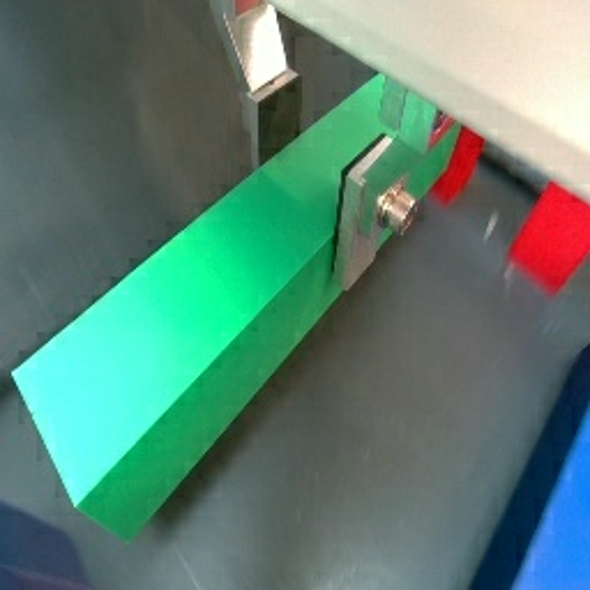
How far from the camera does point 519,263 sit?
0.211m

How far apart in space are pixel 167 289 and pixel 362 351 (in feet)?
0.327

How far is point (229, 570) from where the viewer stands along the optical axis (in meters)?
0.138

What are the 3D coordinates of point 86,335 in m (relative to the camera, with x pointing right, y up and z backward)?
(-0.068, -0.010, -0.121)

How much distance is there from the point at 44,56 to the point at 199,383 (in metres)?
0.128

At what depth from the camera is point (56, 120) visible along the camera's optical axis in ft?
0.521

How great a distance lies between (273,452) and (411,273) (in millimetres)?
110

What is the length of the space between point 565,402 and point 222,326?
156 mm

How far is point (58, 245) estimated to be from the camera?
168mm

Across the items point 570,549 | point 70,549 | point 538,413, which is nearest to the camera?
point 570,549

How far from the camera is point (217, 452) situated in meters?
0.158

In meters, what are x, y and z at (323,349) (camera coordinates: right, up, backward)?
(0.018, -0.020, -0.183)

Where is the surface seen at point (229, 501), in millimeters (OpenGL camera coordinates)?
(-24, -63, -149)

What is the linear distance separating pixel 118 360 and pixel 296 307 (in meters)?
0.068

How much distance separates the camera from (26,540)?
0.361ft

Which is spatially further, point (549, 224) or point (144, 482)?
point (549, 224)

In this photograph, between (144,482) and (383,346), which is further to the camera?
(383,346)

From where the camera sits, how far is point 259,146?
0.164 metres

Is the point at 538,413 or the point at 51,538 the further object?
the point at 538,413

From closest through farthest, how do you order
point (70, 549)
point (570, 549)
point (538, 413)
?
point (570, 549) < point (70, 549) < point (538, 413)

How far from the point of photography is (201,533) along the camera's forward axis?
0.143 metres

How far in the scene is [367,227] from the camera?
0.135 metres

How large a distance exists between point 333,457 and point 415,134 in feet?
0.341
